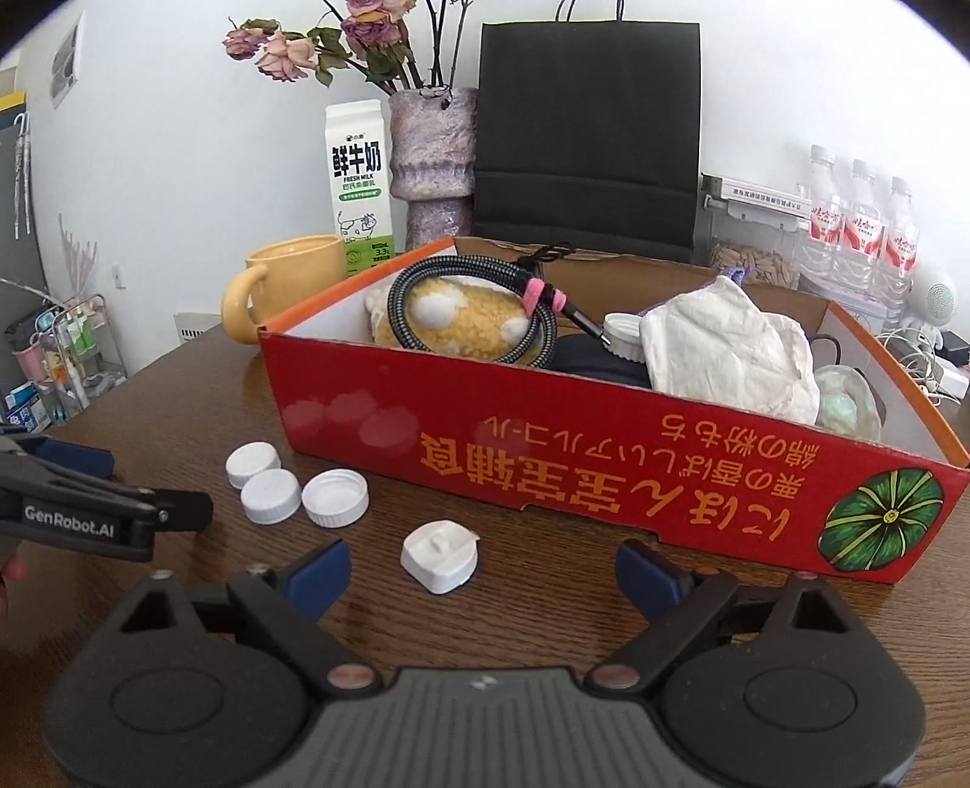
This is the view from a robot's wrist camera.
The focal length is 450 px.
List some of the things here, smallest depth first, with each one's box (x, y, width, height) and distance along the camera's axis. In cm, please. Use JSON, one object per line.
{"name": "red cardboard box", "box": [260, 238, 710, 345], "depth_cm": 14.7}
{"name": "white round bottle cap", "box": [401, 520, 78, 75], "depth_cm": 16.0}
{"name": "white round bottle cap", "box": [302, 469, 67, 60], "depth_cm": 18.7}
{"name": "white round bottle cap", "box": [241, 469, 60, 57], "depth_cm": 18.7}
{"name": "white cloth", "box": [640, 276, 180, 148], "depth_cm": 18.9}
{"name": "white round bottle cap", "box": [226, 442, 55, 47], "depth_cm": 20.9}
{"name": "black coiled cable", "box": [387, 255, 170, 113], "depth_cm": 23.3}
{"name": "yellow plush toy", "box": [366, 276, 163, 84], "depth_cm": 23.4}
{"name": "white round bottle cap", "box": [603, 313, 42, 50], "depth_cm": 23.6}
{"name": "yellow mug", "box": [221, 235, 126, 109], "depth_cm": 33.2}
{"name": "clear plastic water bottle", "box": [799, 145, 47, 133], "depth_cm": 38.6}
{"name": "black paper bag", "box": [473, 21, 227, 241], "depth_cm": 39.2}
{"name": "milk carton", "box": [326, 99, 69, 176], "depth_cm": 43.4}
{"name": "stone flower vase", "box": [389, 88, 89, 162], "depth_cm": 43.7}

